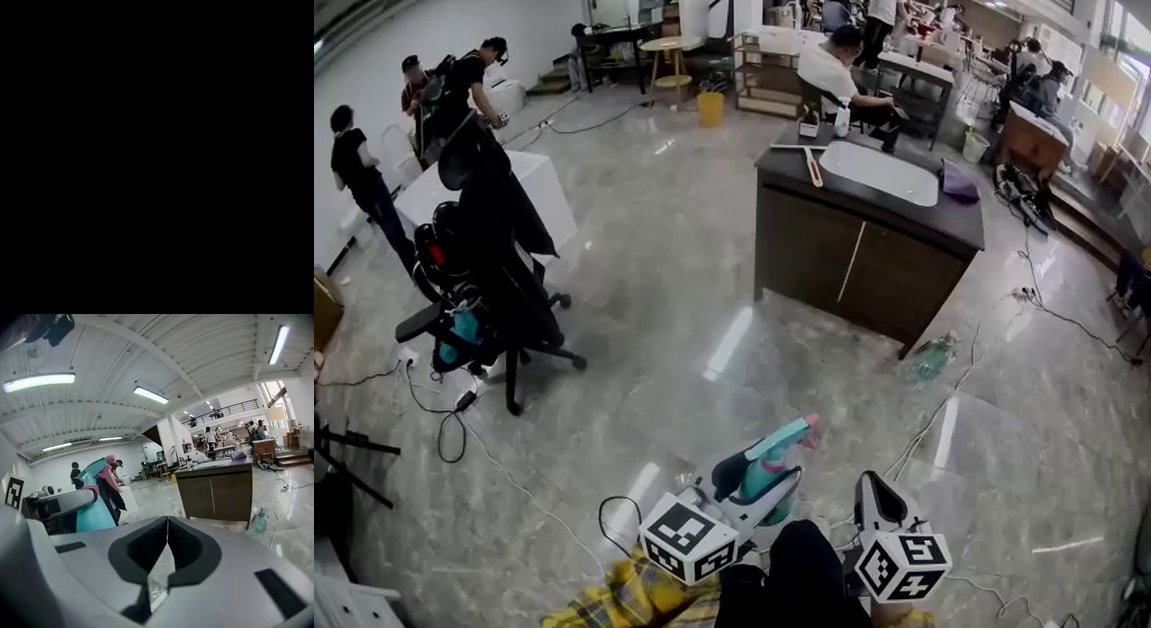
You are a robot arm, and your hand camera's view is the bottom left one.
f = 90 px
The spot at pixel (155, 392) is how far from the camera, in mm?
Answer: 2235 mm.
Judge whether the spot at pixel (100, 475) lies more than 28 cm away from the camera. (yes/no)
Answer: No.
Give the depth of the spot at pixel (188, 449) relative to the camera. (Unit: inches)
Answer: 165.6 in.
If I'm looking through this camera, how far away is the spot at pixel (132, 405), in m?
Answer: 2.648 m.
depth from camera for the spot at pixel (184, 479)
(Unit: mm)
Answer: 1007 mm.
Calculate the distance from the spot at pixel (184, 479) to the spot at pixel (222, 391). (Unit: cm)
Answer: 336.7 cm.
